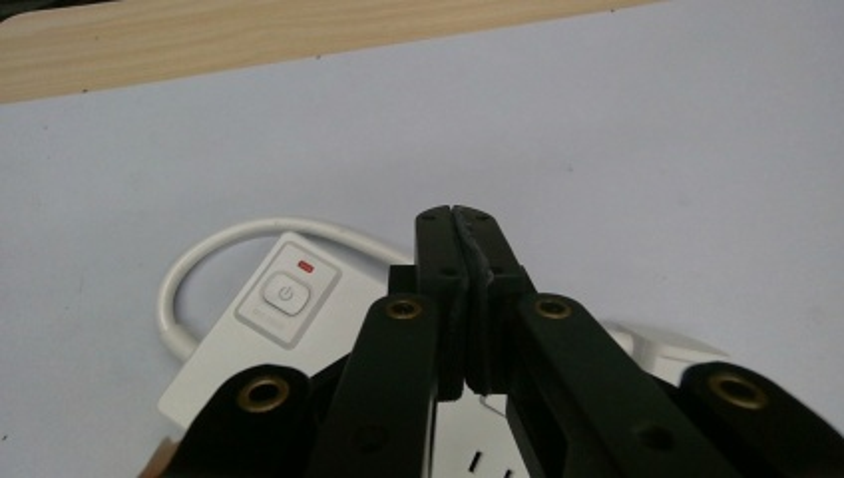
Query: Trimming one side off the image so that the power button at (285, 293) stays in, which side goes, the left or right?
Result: right
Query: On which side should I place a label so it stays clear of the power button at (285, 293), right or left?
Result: right
